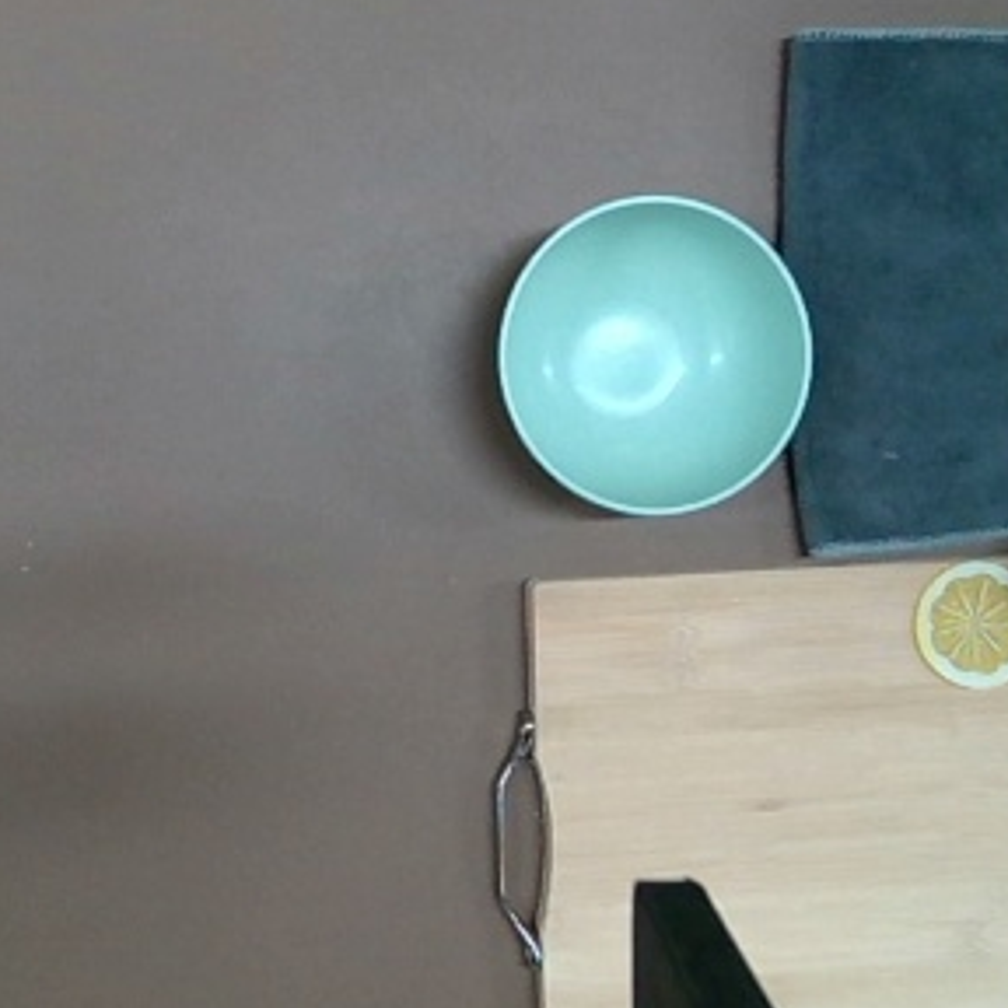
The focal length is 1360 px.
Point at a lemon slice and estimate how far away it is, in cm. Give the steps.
Location: (978, 624)
Edges: (978, 565), (978, 687)
Span in the image = 687 - 565 = 122 px
Real span: about 5.6 cm
Distance = focal length * real span / span in the image = 1360 * 5.6 / 122 = 62.4 cm
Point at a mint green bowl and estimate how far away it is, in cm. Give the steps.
Location: (652, 355)
Edges: (654, 197), (654, 516)
Span in the image = 516 - 197 = 319 px
Real span: about 13.6 cm
Distance = focal length * real span / span in the image = 1360 * 13.6 / 319 = 58.0 cm
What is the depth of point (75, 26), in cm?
60.0
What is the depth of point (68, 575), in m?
0.603
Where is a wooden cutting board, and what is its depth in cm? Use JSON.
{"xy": [806, 827], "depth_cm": 61.3}
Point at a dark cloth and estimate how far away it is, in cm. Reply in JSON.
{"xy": [915, 288], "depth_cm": 62.1}
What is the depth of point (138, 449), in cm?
60.4
